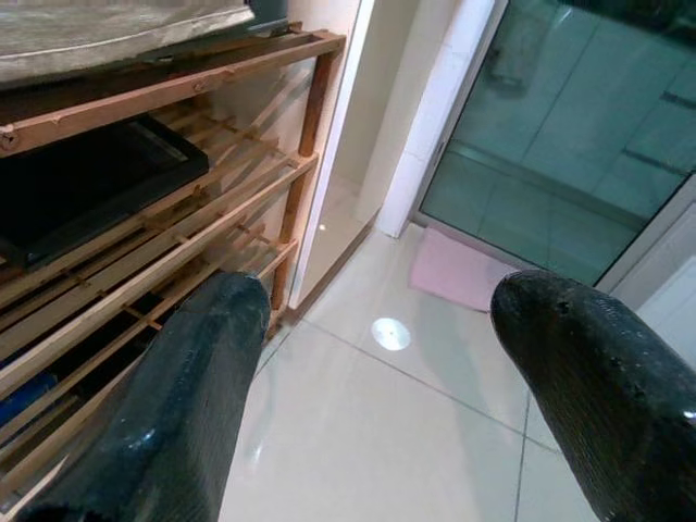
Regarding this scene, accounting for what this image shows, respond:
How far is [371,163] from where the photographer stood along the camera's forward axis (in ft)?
3.190

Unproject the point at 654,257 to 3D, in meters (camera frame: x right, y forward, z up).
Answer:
(0.851, 1.184, -0.015)

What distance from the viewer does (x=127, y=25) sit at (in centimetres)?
29.8

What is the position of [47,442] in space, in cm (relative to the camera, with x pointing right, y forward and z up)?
(-35.3, 51.0, -22.5)

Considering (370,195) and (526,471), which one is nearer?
(526,471)

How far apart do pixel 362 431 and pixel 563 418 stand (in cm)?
85.9

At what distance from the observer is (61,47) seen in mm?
263

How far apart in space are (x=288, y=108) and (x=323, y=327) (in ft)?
1.766

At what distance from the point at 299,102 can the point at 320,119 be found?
0.042m

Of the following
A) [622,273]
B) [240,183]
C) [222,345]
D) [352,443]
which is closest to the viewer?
[222,345]

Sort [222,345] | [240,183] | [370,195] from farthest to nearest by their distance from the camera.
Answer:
[370,195] → [240,183] → [222,345]

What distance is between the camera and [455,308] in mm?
1196

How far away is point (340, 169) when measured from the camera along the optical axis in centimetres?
79.9

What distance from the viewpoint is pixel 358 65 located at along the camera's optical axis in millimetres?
645

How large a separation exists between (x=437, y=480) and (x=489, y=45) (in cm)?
112.0

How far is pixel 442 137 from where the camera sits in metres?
1.228

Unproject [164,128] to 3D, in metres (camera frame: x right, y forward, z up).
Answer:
(-0.245, 0.585, 0.166)

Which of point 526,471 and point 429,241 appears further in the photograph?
point 429,241

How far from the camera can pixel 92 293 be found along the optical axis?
17.18 inches

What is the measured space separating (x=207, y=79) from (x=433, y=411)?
805 millimetres

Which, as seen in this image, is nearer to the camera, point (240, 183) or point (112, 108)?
point (112, 108)

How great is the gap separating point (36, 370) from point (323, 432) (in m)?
0.584

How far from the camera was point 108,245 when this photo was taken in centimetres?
47.1
